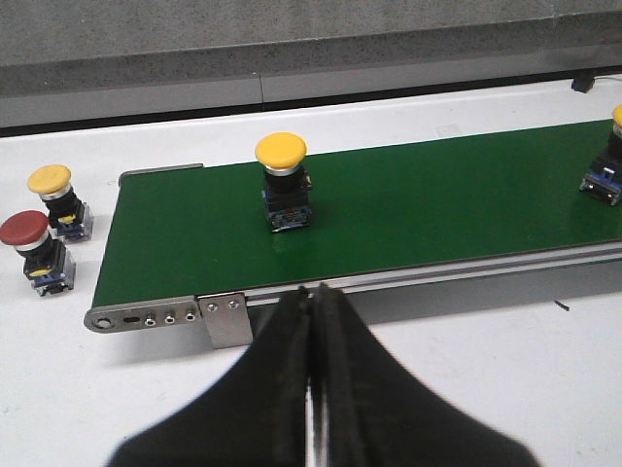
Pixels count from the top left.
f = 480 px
**how wide is the yellow-capped button @ (279, 151), more than 74 millimetres? Return a boolean.**
False

**What's the range from the camera to the yellow-capped button @ (279, 151)? (Unit: millimeters)**
350

